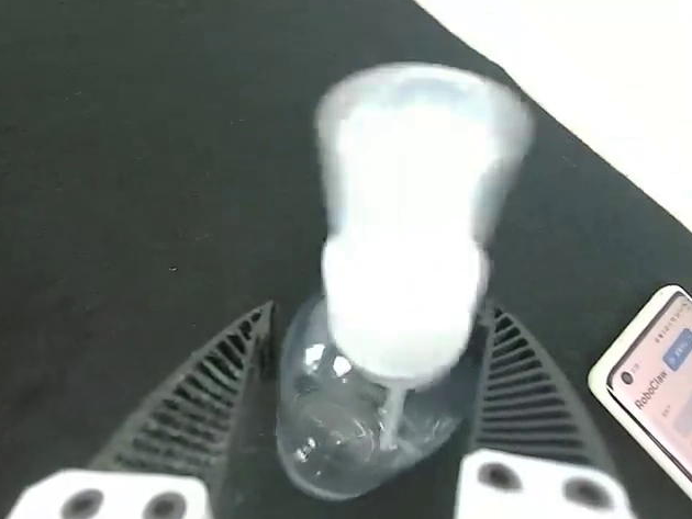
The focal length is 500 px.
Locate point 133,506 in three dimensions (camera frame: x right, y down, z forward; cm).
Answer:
(-3.2, 3.7, 7.6)

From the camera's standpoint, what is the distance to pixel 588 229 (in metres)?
0.26

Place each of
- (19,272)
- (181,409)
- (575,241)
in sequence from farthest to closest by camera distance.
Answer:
(575,241), (19,272), (181,409)

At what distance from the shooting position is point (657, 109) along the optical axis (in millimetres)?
275

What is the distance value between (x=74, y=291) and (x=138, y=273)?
0.073ft

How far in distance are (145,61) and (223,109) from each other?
4.4 cm

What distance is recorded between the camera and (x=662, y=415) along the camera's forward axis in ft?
0.68

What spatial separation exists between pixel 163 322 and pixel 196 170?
69mm

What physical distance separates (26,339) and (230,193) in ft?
0.30

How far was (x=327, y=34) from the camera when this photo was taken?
27.5 cm

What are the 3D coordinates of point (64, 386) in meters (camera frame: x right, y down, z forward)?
(-0.093, 0.042, 0.165)

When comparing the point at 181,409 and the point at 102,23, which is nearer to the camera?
the point at 181,409

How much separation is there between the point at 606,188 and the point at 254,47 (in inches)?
7.94

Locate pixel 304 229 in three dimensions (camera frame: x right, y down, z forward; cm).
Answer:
(-1.8, -1.3, 21.2)

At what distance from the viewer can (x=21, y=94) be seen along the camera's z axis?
0.21 metres

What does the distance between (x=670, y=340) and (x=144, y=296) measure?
0.23m

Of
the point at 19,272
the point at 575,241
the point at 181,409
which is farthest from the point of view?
the point at 575,241

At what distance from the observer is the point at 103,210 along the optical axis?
196 mm

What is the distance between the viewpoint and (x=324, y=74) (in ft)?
0.85

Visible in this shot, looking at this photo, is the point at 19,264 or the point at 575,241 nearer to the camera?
the point at 19,264

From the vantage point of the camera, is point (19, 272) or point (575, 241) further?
point (575, 241)

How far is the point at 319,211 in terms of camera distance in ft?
0.72

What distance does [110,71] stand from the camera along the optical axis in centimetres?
22.8
